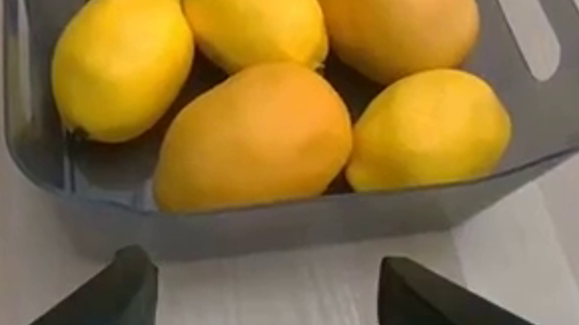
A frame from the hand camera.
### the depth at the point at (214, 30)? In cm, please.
25.9 centimeters

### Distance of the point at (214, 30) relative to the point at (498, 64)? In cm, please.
11.6 centimeters

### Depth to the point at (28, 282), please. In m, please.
0.237 meters

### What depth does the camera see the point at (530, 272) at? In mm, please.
279 millimeters

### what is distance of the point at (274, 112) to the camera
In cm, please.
22.4 centimeters

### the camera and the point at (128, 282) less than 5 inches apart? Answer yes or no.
Yes

